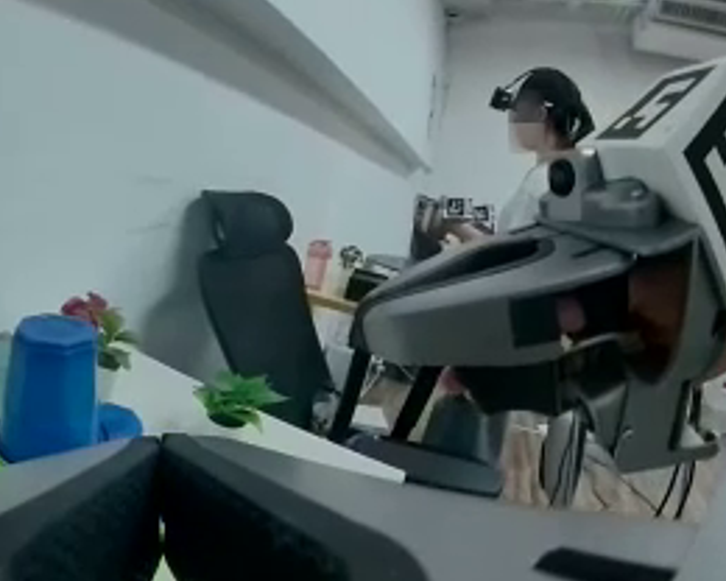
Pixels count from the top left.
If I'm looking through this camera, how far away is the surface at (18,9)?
around 14.7 inches
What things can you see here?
Blue cups, potted plants, a white table, a black office chair, robot equipment and a person.
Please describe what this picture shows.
A robot's gripper camera looks out over a white table with blue cups and plants, with an office chair, a large grey and black robotic device, and a person wearing headgear in the background.
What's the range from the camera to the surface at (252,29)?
around 37.0 inches
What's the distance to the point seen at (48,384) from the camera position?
around 7.0 inches
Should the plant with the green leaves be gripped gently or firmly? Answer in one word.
Gently
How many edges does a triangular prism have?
Nine edges
